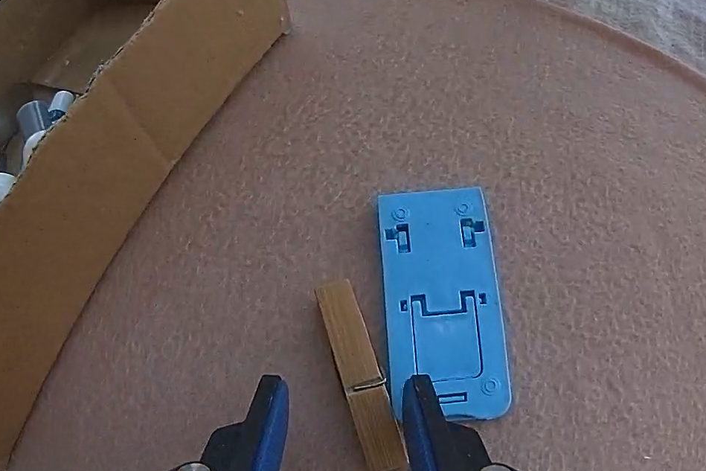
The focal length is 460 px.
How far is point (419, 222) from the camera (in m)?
0.150
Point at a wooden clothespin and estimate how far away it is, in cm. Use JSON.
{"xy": [357, 370], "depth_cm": 13.1}
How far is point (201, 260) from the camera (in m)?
0.164
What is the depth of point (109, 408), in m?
0.147
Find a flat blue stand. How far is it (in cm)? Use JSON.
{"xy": [442, 295], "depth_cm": 14.2}
